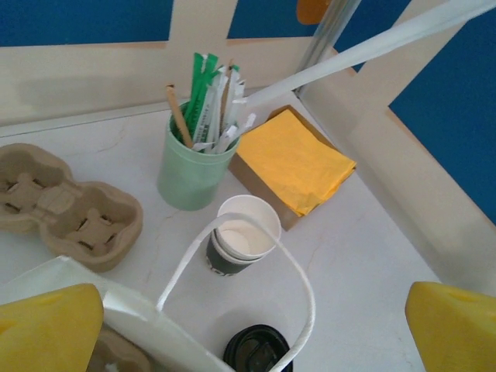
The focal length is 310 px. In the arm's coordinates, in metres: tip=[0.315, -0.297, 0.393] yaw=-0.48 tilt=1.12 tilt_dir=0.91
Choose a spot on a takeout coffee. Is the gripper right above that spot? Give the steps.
Takeout coffee: at (244, 236)
Where the gripper would land: below the picture
Gap right in the picture ≈ 0.102 m
Gap up in the picture ≈ 0.194 m
Picture right, in the arm's axes = (cos(yaw), sin(yaw)) = (cos(-0.48), sin(-0.48)) = (0.887, -0.462)
Picture up, in the arm's axes = (-sin(yaw), cos(yaw)) = (0.462, 0.887)
Move = gap right × picture right + gap up × picture up = 0.102 × (0.887, -0.462) + 0.194 × (0.462, 0.887) = (0.180, 0.125) m
Target = tip + move = (0.315, -0.297) + (0.180, 0.125) = (0.495, -0.172) m
Length of the move = √(0.180² + 0.125²) = 0.219 m
Lined up (within 0.02 m)? 0.219 ≥ 0.02, so no
